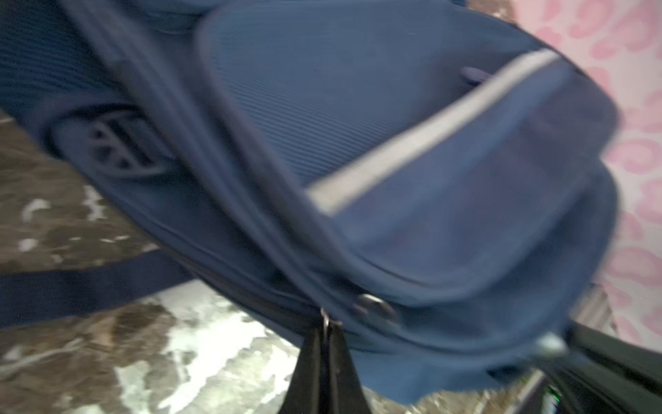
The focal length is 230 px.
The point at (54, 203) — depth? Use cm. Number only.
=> 13.3
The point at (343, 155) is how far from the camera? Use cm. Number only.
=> 8.6
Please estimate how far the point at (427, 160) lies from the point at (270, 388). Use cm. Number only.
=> 18.0
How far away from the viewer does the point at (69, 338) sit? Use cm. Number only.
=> 12.8
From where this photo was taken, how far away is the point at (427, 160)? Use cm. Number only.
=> 9.0
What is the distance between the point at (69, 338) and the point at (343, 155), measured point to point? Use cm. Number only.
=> 17.7
